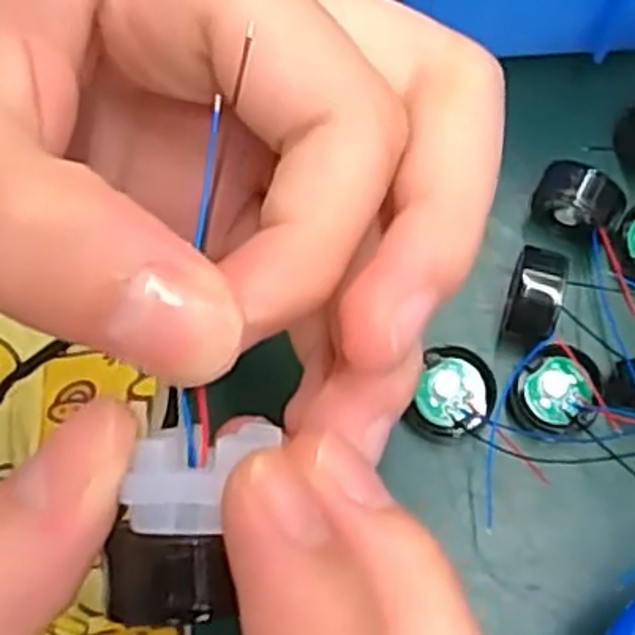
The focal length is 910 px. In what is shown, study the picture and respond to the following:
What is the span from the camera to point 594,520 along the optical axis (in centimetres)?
20.6

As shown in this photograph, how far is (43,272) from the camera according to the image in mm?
103

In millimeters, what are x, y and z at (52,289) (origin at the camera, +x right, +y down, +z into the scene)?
(-28, -3, 104)

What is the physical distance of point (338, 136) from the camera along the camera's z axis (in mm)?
118

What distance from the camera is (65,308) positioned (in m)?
0.105

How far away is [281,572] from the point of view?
0.312 feet

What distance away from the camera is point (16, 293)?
10.4 cm

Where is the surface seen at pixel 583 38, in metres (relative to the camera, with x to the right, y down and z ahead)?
(0.070, -0.073, 0.229)

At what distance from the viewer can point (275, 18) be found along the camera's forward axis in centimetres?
12.1

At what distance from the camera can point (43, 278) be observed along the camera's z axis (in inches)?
4.06

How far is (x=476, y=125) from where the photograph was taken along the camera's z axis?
124 mm

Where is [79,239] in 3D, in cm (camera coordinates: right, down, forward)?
(-2.5, -0.8, 10.3)
